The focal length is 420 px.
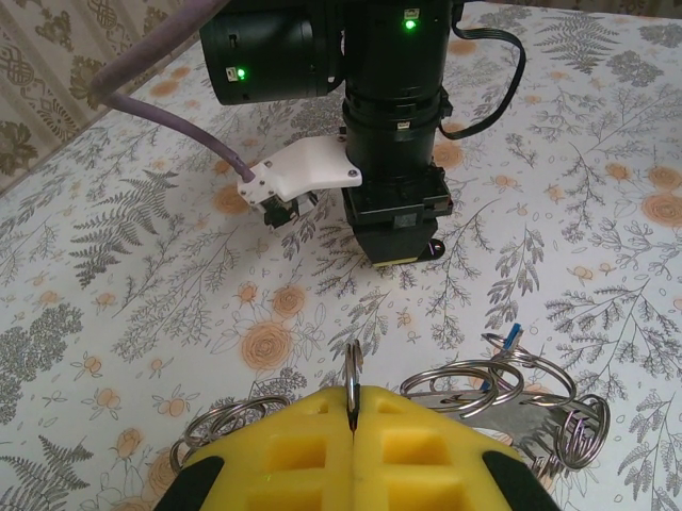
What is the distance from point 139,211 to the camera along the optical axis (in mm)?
435

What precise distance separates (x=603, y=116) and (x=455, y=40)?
22.8 cm

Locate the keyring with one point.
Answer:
(352, 371)

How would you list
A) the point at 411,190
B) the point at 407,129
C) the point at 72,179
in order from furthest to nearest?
1. the point at 72,179
2. the point at 411,190
3. the point at 407,129

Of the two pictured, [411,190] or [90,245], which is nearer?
[411,190]

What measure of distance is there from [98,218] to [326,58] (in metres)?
0.346

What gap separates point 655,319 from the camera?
0.988ft

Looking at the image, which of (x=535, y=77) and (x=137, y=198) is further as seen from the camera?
(x=535, y=77)

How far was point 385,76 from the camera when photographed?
211mm

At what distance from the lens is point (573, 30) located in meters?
0.540

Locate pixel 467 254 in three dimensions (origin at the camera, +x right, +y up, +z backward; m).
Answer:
(0.104, 0.001, -0.354)

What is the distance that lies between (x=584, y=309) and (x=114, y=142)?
543 millimetres

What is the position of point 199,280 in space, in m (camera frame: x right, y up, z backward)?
(-0.130, -0.022, -0.372)

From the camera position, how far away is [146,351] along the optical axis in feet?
1.100

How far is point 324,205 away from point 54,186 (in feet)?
1.067

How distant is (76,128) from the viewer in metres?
0.566

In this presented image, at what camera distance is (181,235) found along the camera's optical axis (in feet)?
1.334

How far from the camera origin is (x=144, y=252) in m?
0.399
